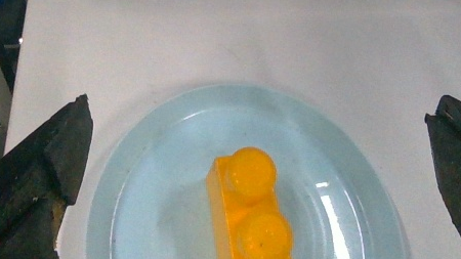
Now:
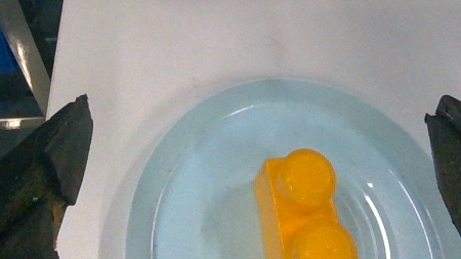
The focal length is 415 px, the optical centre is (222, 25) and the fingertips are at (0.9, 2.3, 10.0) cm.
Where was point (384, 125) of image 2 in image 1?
[324, 126]
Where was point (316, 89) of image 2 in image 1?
[264, 94]
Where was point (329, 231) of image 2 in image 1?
[268, 218]
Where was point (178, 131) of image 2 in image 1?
[137, 134]
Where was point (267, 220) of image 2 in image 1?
[217, 213]
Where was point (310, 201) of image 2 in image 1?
[254, 192]
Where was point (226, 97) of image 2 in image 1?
[182, 102]
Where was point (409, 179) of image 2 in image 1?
[345, 174]
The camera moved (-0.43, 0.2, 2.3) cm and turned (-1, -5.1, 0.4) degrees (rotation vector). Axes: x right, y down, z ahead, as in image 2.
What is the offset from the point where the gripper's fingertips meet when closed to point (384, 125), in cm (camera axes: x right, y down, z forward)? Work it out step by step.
Match in image 1: (324, 126)
Lens distortion: small
Corrected for the turn = (324, 126) rotated by (1, 5.1, -0.4) degrees = (364, 120)
Parallax in x = 364 - 384 = -20 px
Pixels from centre = 364 - 222 = 142 px
Depth = (focal length · move right - pixels from centre · move ahead) / parallax = (415 · (-0.43) - 142 · 2.3) / (-20) = (-178.45 - 326.6) / (-20) = -505.05 / (-20) = 25.3 cm
Right of the camera = (x - centre x) · depth / focal length = (384 - 222) · 25.3 / 415 = 9.9 cm
Down from the camera = (y - centre y) · depth / focal length = (125 - 25) · 25.3 / 415 = 6.1 cm
From the fingertips = (right, down, depth) - fingertips = (9.9, 6.1, 25.3) - (0.9, 2.3, 10.0) = (9.0, 3.8, 15.3) cm
Between the fingers? no
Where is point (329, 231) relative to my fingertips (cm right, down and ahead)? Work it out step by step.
Match in image 1: (268, 218)
Lens distortion: small
Corrected for the turn = (268, 218) rotated by (1, 5.1, -0.4) degrees = (307, 211)
Parallax in x = 307 - 329 = -22 px
Pixels from centre = 307 - 222 = 85 px
Depth = (focal length · move right - pixels from centre · move ahead) / parallax = (415 · (-0.43) - 85 · 2.3) / (-22) = (-178.45 - 195.5) / (-22) = -373.95 / (-22) = 17.0 cm
Right of the camera ≈ 4.4 cm
Down from the camera ≈ 8.6 cm
From the fingertips = (right, down, depth) - fingertips = (4.4, 8.6, 17.0) - (0.9, 2.3, 10.0) = (3.5, 6.3, 7.0) cm
Between the fingers? no
